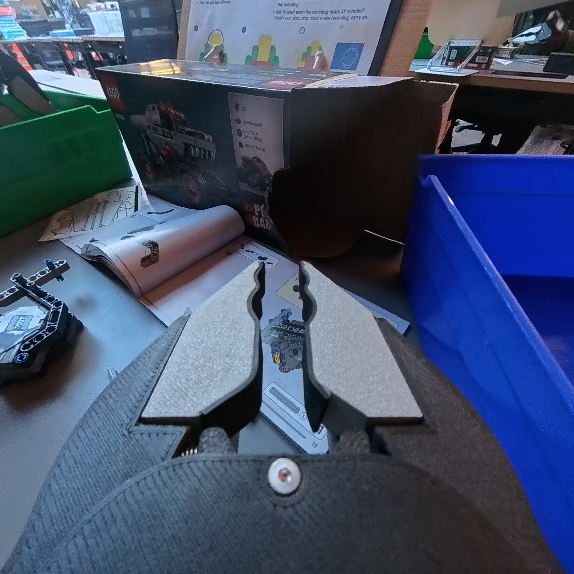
The distance between the lens and pixel (x=468, y=294) is 0.132 m.
Measured from the camera, the farther of pixel (x=81, y=68) and pixel (x=446, y=44) is pixel (x=81, y=68).
The camera's distance to pixel (x=67, y=3) comes out to 3.923 m.
From pixel (x=1, y=184) to pixel (x=81, y=68) it is 5.498 m.
The distance separating pixel (x=213, y=244) and pixel (x=67, y=3) is roughly 6.243 m.
Between pixel (x=468, y=294) and pixel (x=281, y=50), the distance is 0.353 m.
Pixel (x=1, y=184) appears at a camera distance of 0.300 m.
Comparing pixel (x=281, y=50) and pixel (x=213, y=244), the more distant object is pixel (x=281, y=50).
